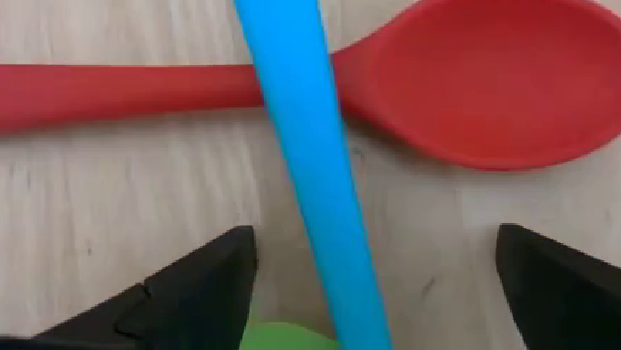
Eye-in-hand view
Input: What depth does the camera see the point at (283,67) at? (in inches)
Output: Approximately 4.0 inches
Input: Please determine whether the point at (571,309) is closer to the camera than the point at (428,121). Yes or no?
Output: Yes
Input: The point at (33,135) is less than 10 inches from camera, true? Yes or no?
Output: Yes
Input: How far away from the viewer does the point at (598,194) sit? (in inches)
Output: Approximately 4.5 inches
